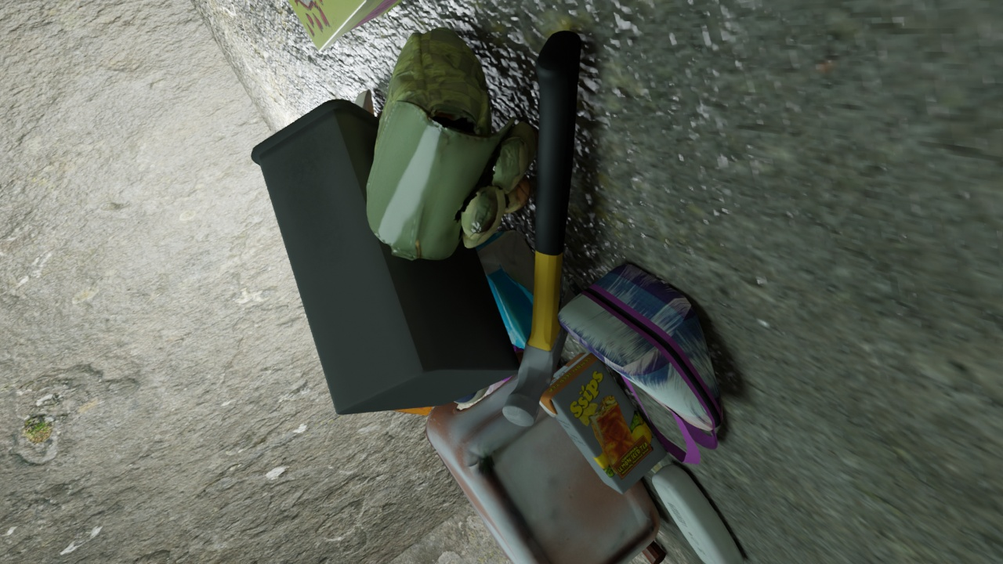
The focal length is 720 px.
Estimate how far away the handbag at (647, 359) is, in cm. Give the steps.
Opposite edges: (583, 290), (715, 447)
True size parallel to the image plane ≈ 15.4 cm
Size in the image = √((715 - 583)² + (447 - 290)²) = 205 px
Depth = focal length · true size / size in the image = 720 · 15.4 / 205 = 54.1 cm
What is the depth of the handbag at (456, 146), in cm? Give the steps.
Opposite edges: (440, 27), (440, 259)
True size parallel to the image plane ≈ 16.6 cm
Size in the image = 259 - 27 = 232 px
Depth = focal length · true size / size in the image = 720 · 16.6 / 232 = 51.5 cm
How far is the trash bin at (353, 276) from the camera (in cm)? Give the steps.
Opposite edges: (325, 102), (438, 406)
True size parallel to the image plane ≈ 27.2 cm
Size in the image = √((438 - 325)² + (406 - 102)²) = 324 px
Depth = focal length · true size / size in the image = 720 · 27.2 / 324 = 60.4 cm
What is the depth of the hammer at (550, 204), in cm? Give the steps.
Opposite edges: (565, 32), (525, 426)
True size parallel to the image plane ≈ 28.5 cm
Size in the image = √((565 - 525)² + (426 - 32)²) = 396 px
Depth = focal length · true size / size in the image = 720 · 28.5 / 396 = 51.8 cm
